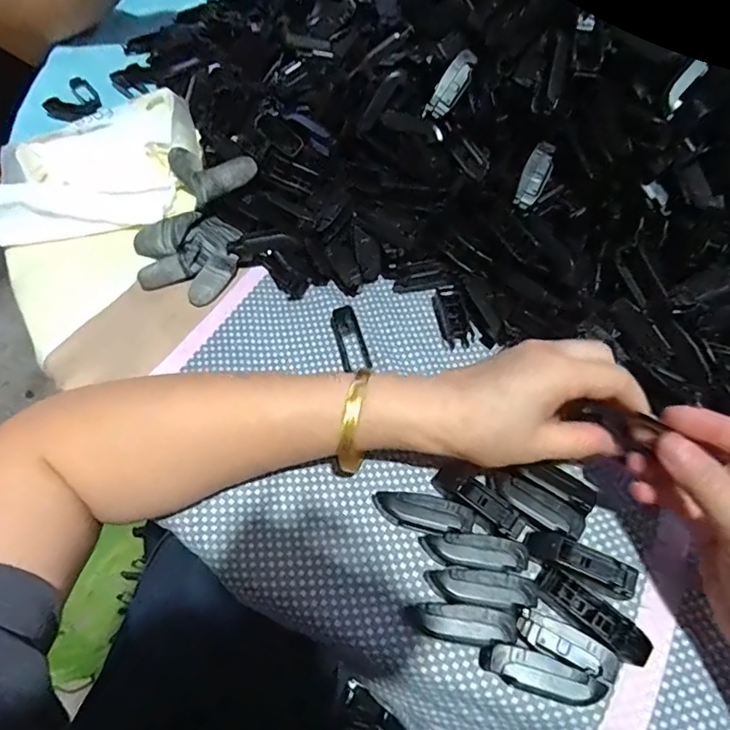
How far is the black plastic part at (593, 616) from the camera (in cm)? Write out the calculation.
Endpoints: (537, 576), (649, 657)
True size ≈ 7.1 cm
Size in pixels = sqrt((649 - 537)^2 + (657 - 576)^2) = 138 px
Focal length ≈ 510 px
Depth = focal length * true size / size in pixels = 510 * 7.1 / 138 = 26.2 cm
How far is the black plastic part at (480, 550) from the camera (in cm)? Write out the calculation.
Endpoints: (419, 543), (528, 555)
True size ≈ 6.0 cm
Size in pixels = sqrt((528 - 419)^2 + (555 - 543)^2) = 110 px
Depth = focal length * true size / size in pixels = 510 * 6.0 / 110 = 27.8 cm
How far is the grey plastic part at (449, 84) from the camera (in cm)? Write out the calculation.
Endpoints: (472, 52), (431, 117)
True size ≈ 5.2 cm
Size in pixels = sqrt((472 - 431)^2 + (117 - 52)^2) = 77 px
Depth = focal length * true size / size in pixels = 510 * 5.2 / 77 = 34.4 cm
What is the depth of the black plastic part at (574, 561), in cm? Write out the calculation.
Endpoints: (528, 535), (635, 590)
True size ≈ 6.5 cm
Size in pixels = sqrt((635 - 528)^2 + (590 - 535)^2) = 120 px
Depth = focal length * true size / size in pixels = 510 * 6.5 / 120 = 27.6 cm
